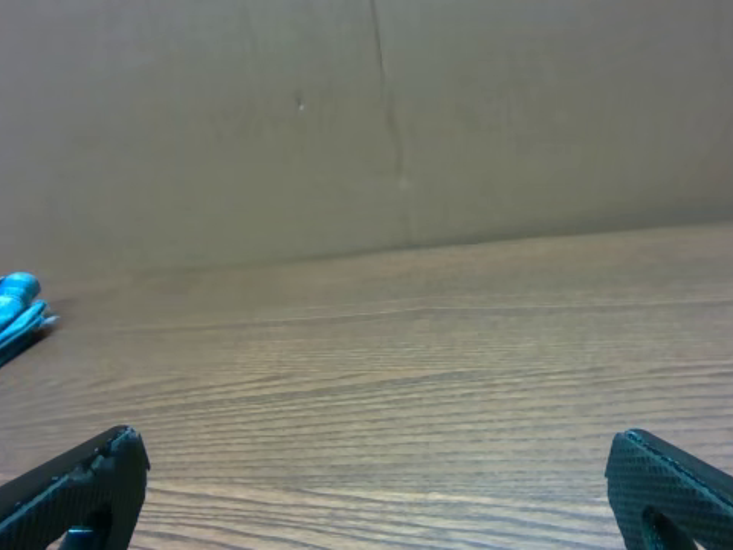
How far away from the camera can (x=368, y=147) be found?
588 mm

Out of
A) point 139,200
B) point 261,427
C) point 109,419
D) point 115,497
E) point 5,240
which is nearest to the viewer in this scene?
point 115,497

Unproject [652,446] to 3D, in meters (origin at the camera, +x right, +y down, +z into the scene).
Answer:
(0.048, 0.029, 0.081)

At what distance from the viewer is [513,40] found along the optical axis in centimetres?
50.3

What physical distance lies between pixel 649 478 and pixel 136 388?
1.586 feet

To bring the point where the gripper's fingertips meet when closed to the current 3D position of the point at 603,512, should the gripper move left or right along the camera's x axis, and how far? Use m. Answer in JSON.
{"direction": "right", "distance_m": 0.131}

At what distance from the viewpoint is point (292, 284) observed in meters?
0.622

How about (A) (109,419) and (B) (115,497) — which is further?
(A) (109,419)

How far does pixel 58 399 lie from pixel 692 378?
555 mm

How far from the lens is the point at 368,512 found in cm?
30.4

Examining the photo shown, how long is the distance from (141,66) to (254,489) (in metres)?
0.495

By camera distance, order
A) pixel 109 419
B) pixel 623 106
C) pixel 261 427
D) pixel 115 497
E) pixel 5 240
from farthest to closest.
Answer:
pixel 5 240, pixel 623 106, pixel 109 419, pixel 261 427, pixel 115 497

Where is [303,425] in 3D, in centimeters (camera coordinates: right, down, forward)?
(-4.9, 11.6, 38.5)

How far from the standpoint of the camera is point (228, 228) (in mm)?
681

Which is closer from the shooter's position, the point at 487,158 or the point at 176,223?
the point at 487,158

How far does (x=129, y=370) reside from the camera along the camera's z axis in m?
0.509

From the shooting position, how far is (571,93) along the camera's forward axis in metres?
0.522

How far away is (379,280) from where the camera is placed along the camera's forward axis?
58.5 centimetres

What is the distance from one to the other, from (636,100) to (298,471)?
0.494 metres

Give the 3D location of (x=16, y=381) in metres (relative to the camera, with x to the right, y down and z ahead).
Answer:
(-0.376, 0.114, 0.535)

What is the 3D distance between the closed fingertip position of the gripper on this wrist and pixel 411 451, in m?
0.262

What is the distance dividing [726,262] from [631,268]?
0.283 ft

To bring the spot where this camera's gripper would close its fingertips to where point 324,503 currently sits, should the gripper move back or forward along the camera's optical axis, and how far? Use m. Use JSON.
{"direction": "forward", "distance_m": 0.221}

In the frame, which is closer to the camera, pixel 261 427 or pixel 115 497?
pixel 115 497

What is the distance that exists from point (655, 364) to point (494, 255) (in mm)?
244

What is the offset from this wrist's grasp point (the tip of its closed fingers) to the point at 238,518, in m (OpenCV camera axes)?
(-0.083, 0.122, 0.223)

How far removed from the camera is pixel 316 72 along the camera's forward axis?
549mm
